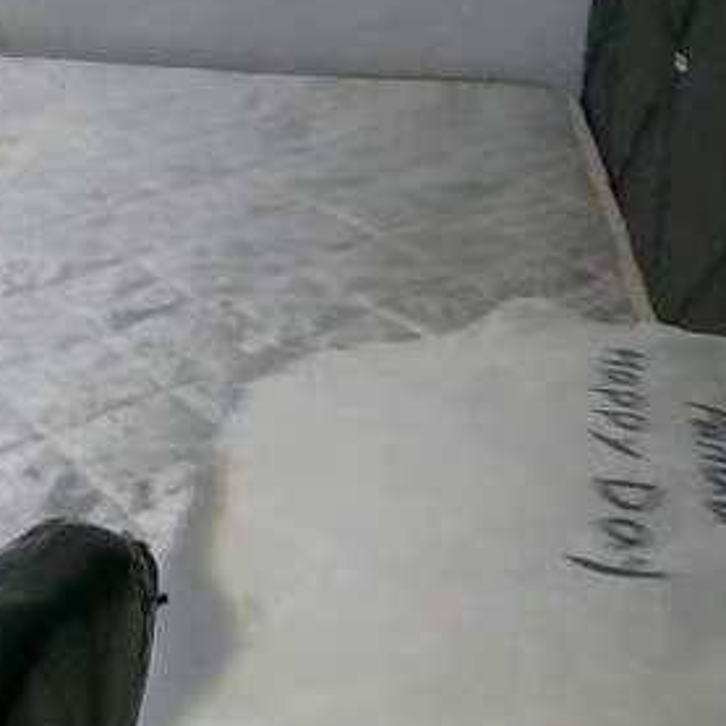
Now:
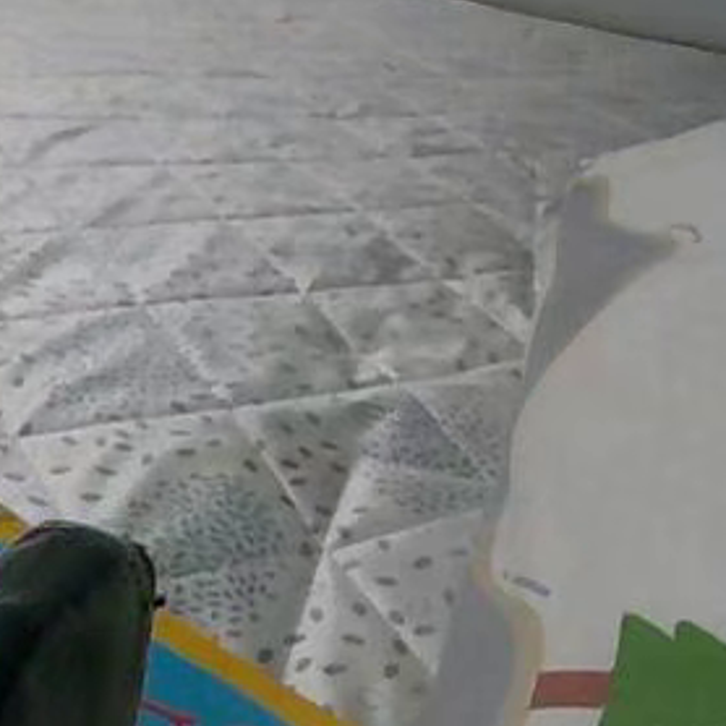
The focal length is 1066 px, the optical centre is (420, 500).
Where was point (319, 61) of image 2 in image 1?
[21, 207]
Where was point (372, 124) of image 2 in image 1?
[74, 289]
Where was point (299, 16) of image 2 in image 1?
[2, 142]
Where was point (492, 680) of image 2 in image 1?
out of view
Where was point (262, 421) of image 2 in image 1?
out of view
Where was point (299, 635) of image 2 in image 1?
out of view
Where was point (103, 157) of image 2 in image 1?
out of view
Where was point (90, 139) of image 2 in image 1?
out of view
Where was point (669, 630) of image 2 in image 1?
out of view
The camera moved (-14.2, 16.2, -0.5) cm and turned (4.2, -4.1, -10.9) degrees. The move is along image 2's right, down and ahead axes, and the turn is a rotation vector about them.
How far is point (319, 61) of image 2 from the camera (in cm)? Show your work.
In image 1: (21, 207)
Lens distortion: small
With the camera's turn undone = (21, 207) rotated by (-4.2, 4.1, 10.9) degrees = (164, 235)
Parallax in y = 235 - 61 = 174 px
Pixels from centre = 235 - 500 = -265 px
Depth = (focal length · move down - pixels from centre · move ahead) / parallax = (1066 · 16.2 - (-265) · (-0.5)) / 174 = (17269.2 - 132.5) / 174 = 17136.7 / 174 = 98.5 cm
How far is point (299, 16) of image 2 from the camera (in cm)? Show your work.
In image 1: (2, 142)
Lens distortion: small
With the camera's turn undone = (2, 142) rotated by (-4.2, 4.1, 10.9) degrees = (160, 172)
Parallax in y = 172 - 16 = 156 px
Pixels from centre = 172 - 500 = -328 px
Depth = (focal length · move down - pixels from centre · move ahead) / parallax = (1066 · 16.2 - (-328) · (-0.5)) / 156 = (17269.2 - 164) / 156 = 17105.2 / 156 = 109.6 cm
